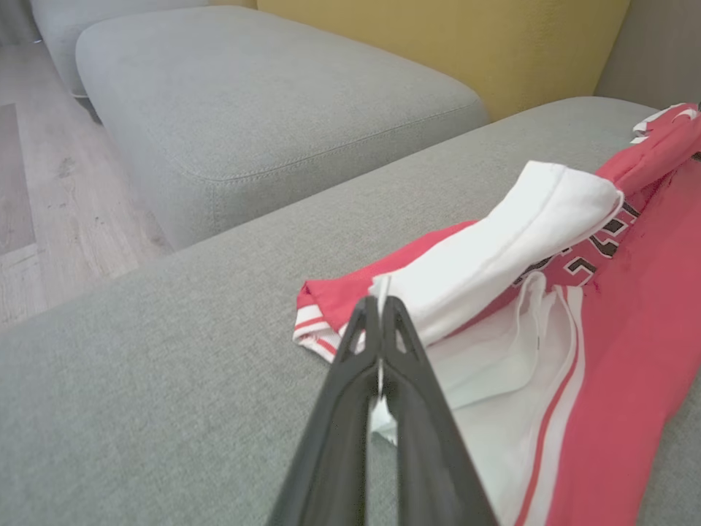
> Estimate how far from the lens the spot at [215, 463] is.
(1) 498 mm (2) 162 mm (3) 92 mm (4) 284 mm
(2) 162 mm
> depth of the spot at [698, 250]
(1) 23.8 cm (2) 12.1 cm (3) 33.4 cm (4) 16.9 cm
(1) 23.8 cm
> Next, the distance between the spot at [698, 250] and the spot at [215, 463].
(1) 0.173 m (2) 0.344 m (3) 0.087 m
(2) 0.344 m
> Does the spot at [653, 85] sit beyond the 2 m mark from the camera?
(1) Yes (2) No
(2) No
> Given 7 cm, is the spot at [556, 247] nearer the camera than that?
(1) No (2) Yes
(1) No
